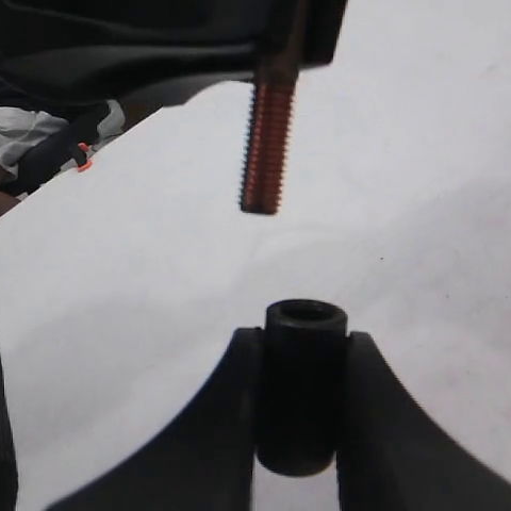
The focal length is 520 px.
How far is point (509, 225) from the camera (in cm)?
31.2
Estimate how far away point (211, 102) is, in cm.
58.3
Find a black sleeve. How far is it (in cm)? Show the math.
Pixel: (299, 405)
Endpoints: (296, 476), (305, 299)
Apparent span = sqrt((305 - 296)**2 + (476 - 299)**2) = 177 px
True span ~ 3.7 cm
Depth = focal length * true span / apparent span = 520 * 3.7 / 177 = 10.9 cm
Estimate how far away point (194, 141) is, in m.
0.54
